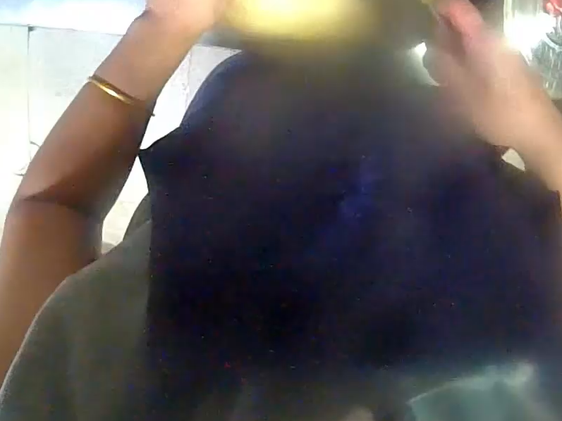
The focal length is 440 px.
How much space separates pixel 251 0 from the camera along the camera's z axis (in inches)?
15.40

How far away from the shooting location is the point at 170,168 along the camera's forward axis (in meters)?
0.302

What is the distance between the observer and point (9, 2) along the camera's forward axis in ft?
1.486

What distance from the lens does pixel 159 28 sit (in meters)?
0.338
